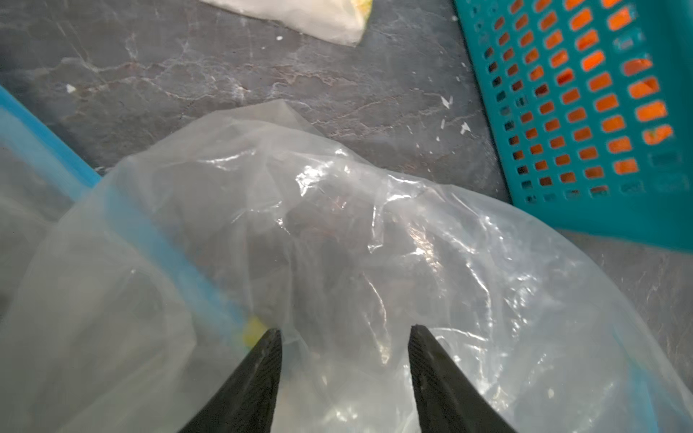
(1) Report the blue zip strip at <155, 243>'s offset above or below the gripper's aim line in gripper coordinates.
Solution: Move the gripper 29 mm up.
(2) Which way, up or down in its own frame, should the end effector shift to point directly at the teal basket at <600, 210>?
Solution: Move the gripper up.
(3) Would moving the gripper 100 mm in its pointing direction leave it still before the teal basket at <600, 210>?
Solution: No.
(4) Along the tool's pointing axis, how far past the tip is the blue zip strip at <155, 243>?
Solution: 23 mm forward.
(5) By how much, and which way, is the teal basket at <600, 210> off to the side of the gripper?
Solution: 149 mm right, roughly.
